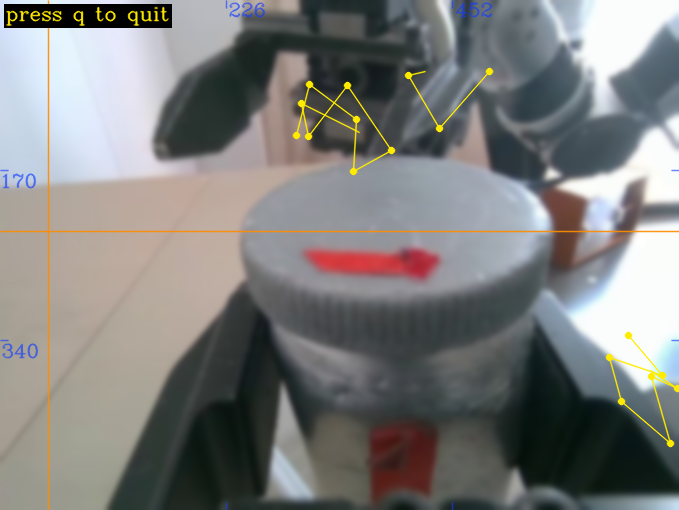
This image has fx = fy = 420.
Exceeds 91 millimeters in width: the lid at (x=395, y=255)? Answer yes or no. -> No
